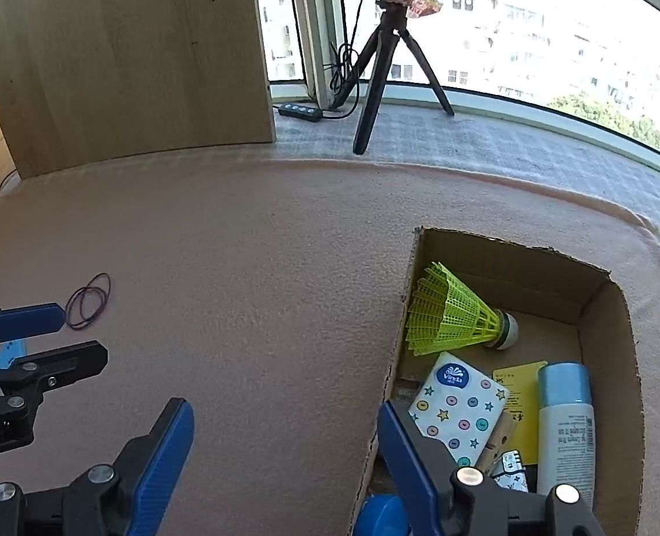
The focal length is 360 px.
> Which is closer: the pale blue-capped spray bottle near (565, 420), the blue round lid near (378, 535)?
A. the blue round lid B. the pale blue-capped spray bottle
A. the blue round lid
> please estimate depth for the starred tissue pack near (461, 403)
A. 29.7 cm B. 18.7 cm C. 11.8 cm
B. 18.7 cm
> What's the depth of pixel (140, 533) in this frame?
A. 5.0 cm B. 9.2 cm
A. 5.0 cm
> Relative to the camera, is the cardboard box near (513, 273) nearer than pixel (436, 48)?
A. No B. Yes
B. Yes
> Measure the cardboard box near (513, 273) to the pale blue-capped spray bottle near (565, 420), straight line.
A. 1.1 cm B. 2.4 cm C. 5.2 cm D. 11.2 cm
D. 11.2 cm
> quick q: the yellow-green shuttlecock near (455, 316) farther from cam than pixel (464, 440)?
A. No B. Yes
B. Yes
